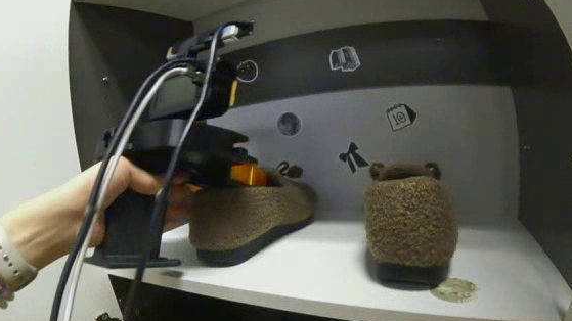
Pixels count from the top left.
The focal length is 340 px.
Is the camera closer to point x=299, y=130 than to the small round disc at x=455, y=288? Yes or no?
No.
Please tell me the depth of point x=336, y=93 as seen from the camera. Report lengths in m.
~0.477 metres.
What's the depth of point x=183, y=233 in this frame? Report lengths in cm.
~44.4 centimetres.
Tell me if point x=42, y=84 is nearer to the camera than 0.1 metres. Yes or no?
No.
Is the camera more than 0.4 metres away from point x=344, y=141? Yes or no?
Yes.
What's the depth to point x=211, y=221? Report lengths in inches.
~11.7 inches.
